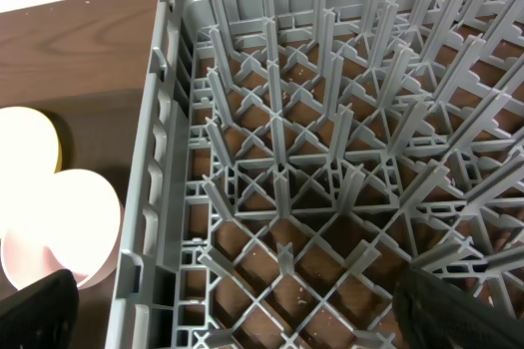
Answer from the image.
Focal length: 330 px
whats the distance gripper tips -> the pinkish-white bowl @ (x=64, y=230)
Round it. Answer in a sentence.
The Euclidean distance from the gripper fingertips to the pinkish-white bowl @ (x=64, y=230) is 0.30 m.
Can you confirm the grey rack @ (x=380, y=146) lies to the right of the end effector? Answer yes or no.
Yes.
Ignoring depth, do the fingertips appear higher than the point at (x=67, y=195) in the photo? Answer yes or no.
No.
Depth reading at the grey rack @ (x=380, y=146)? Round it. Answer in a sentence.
The distance between the camera and the grey rack @ (x=380, y=146) comes out to 0.31 m.
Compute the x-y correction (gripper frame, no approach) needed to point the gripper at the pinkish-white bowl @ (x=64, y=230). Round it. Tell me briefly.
Shift 0.17 m left and 0.12 m down.
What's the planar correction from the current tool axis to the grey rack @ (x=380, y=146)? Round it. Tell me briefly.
Move 0.14 m right and 0.03 m down.
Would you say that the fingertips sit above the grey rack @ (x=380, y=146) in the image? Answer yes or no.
No.
